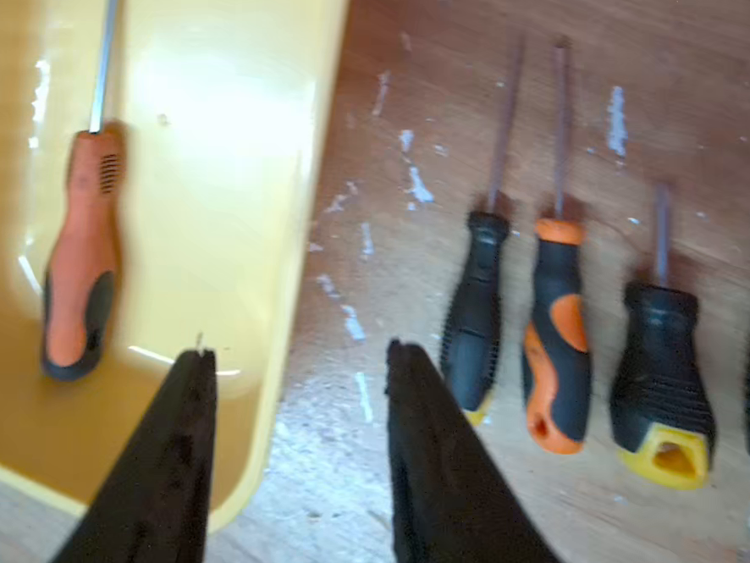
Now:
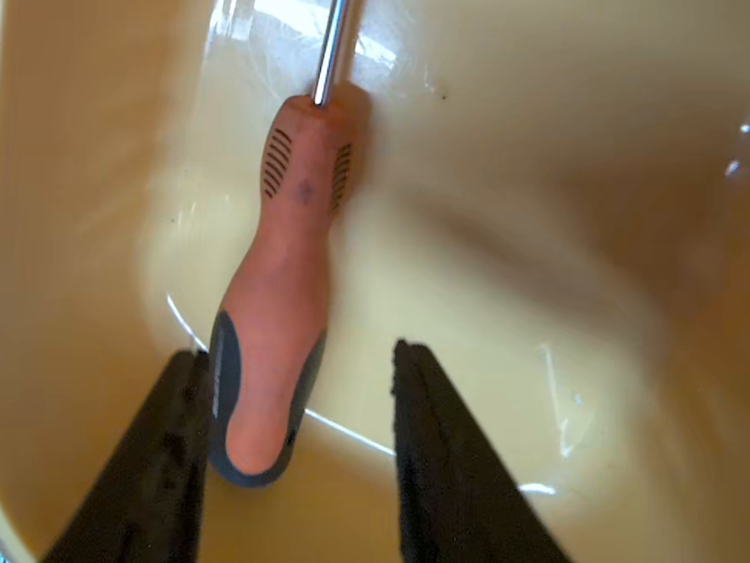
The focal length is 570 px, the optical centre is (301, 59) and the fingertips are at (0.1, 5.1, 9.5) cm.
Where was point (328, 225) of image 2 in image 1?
[108, 205]
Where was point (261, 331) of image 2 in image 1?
[65, 271]
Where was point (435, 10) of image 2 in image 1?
[155, 75]
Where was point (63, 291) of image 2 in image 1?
out of view
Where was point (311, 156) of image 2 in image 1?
[85, 160]
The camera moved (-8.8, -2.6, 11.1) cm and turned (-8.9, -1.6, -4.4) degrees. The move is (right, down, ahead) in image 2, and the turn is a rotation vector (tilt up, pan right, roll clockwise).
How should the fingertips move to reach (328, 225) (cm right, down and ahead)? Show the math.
Match in image 1: (108, 205)
Lens distortion: small
Corrected for the turn = (108, 205) rotated by (8.9, 1.6, 4.4) degrees = (123, 99)
Parallax in x = 123 - 328 = -205 px
Pixels from centre = 123 - 301 = -178 px
Depth = (focal length · move right - pixels from centre · move ahead) / parallax = (570 · (-8.8) - (-178) · 11.1) / (-205) = (-5016 - (-1975.8)) / (-205) = -3040.2 / (-205) = 14.8 cm
Right of the camera ≈ 0.7 cm
Down from the camera ≈ 4.0 cm
From the fingertips = (right, down, depth) - fingertips = (0.7, 4.0, 14.8) - (0.1, 5.1, 9.5) = (0.6, -1.1, 5.3) cm
Between the fingers? no
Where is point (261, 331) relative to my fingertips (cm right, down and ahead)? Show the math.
Match in image 1: (65, 271)
Lens distortion: small
Corrected for the turn = (65, 271) rotated by (8.9, 1.6, 4.4) degrees = (81, 156)
Parallax in x = 81 - 261 = -180 px
Pixels from centre = 81 - 301 = -220 px
Depth = (focal length · move right - pixels from centre · move ahead) / parallax = (570 · (-8.8) - (-220) · 11.1) / (-180) = (-5016 - (-2442)) / (-180) = -2574 / (-180) = 14.3 cm
Right of the camera ≈ -1.0 cm
Down from the camera ≈ 6.4 cm
From the fingertips = (right, down, depth) - fingertips = (-1.0, 6.4, 14.3) - (0.1, 5.1, 9.5) = (-1.1, 1.3, 4.8) cm
Between the fingers? no
